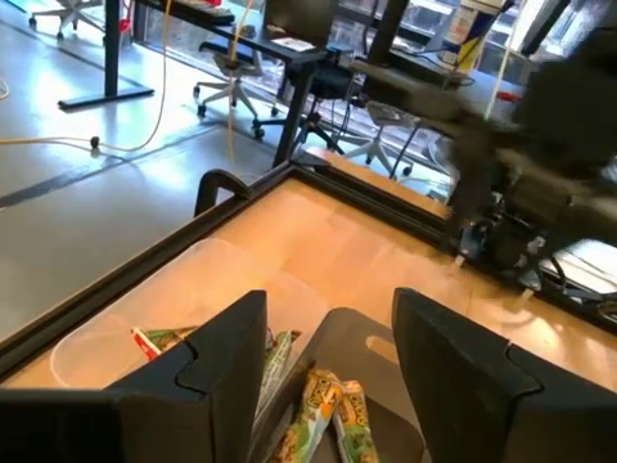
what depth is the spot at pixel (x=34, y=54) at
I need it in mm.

2963 millimetres

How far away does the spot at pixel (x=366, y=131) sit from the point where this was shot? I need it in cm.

315.1 centimetres

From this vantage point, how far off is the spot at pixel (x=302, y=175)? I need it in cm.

73.1 centimetres

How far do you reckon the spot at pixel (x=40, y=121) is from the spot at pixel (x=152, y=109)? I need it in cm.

73.7 centimetres

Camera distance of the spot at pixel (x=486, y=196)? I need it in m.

0.274 metres

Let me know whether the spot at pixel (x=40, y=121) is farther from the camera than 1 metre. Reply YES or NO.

YES

